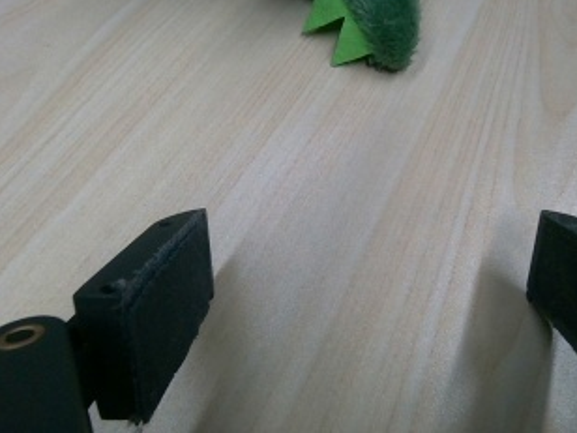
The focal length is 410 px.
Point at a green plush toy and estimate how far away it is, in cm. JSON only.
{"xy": [375, 6], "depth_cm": 12.8}
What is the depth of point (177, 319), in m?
0.07
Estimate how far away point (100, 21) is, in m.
0.15
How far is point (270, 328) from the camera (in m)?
0.10
